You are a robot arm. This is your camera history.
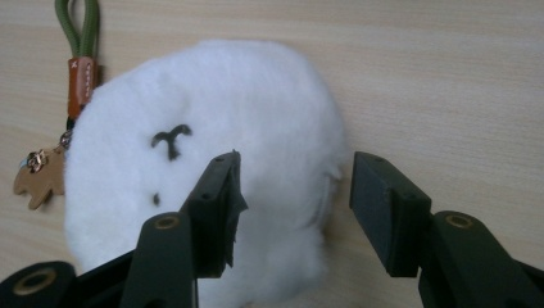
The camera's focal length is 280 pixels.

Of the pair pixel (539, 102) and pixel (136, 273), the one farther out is pixel (539, 102).
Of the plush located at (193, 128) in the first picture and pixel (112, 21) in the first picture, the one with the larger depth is pixel (112, 21) in the first picture.
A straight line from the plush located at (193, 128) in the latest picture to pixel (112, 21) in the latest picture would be 4.6 in long.
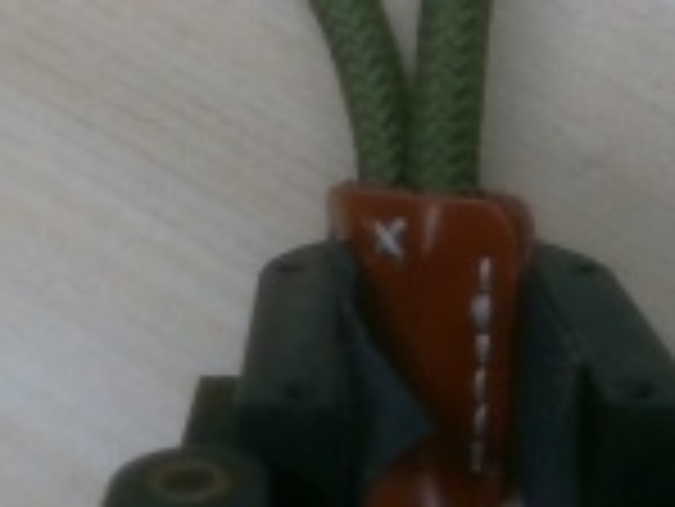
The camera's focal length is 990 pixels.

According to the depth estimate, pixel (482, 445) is 3.3 in from the camera.
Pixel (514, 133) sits 4.2 in from the camera.
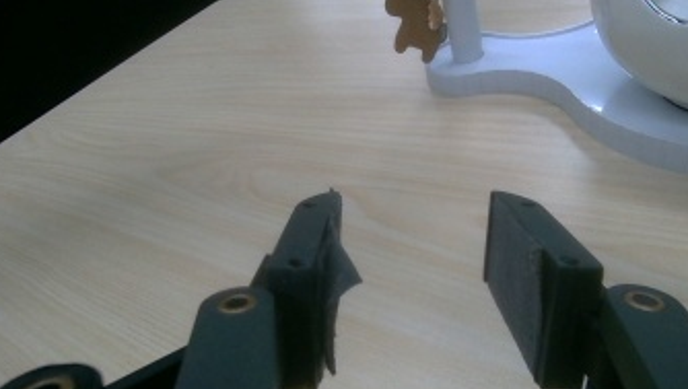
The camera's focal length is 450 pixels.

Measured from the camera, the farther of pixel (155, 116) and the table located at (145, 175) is pixel (155, 116).
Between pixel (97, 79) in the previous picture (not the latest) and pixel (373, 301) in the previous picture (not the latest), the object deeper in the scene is pixel (97, 79) in the previous picture (not the latest).
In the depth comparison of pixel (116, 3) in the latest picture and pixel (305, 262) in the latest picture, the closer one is pixel (305, 262) in the latest picture.
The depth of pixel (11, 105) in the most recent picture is 32.2 in.
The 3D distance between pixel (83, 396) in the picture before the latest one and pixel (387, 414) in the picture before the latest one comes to 2.1 in.
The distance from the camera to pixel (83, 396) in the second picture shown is 4.8 in.
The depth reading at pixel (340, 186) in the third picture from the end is 5.2 in.
